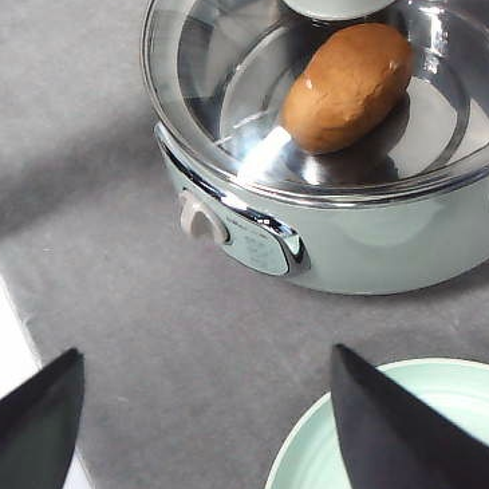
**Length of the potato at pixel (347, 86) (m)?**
0.088 m

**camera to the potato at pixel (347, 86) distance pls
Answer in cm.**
35.2 cm

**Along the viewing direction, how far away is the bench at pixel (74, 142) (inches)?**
20.3 in

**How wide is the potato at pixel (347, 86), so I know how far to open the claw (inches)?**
2.3 in

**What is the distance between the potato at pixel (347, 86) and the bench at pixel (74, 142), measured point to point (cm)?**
25.5 cm

